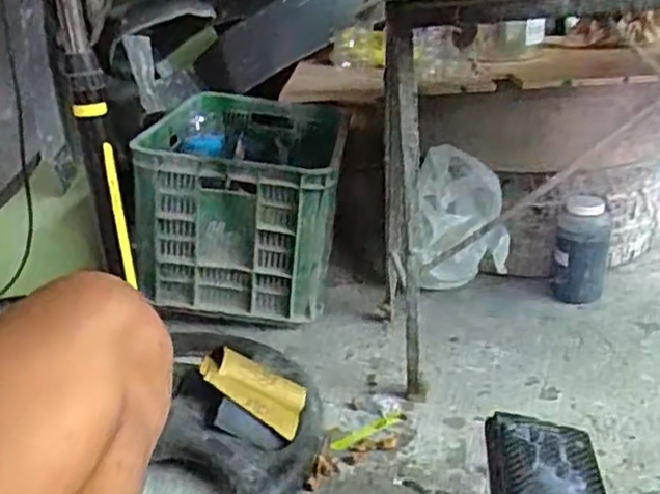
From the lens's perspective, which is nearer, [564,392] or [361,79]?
[564,392]

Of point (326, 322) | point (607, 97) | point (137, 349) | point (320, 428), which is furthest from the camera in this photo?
point (326, 322)

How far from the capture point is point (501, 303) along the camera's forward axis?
1.329 metres

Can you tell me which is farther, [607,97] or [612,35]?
[612,35]

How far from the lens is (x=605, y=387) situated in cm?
103.6

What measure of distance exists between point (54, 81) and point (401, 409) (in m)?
1.017

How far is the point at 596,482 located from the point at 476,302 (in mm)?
843

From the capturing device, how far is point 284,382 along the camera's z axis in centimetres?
101.9

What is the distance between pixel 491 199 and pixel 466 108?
0.577ft

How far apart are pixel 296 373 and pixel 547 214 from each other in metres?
0.587

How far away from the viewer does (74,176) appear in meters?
1.439

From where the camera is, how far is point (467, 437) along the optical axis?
0.970 metres

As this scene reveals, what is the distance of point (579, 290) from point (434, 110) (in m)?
0.428

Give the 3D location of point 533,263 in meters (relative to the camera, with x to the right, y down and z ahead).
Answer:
(0.410, 0.032, 1.387)

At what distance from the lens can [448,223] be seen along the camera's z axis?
1.259 metres

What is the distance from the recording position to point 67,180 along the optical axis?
1444 millimetres

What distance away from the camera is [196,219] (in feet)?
4.092

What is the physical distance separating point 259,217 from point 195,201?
0.122 m

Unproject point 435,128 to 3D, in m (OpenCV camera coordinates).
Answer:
(0.201, -0.227, 1.315)

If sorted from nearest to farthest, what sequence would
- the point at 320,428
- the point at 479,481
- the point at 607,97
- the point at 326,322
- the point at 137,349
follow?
1. the point at 137,349
2. the point at 479,481
3. the point at 320,428
4. the point at 607,97
5. the point at 326,322

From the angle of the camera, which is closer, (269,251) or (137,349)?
(137,349)

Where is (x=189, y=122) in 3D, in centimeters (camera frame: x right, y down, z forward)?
(-28.4, -25.0, 139.1)

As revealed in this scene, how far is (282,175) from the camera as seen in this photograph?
1.166 meters
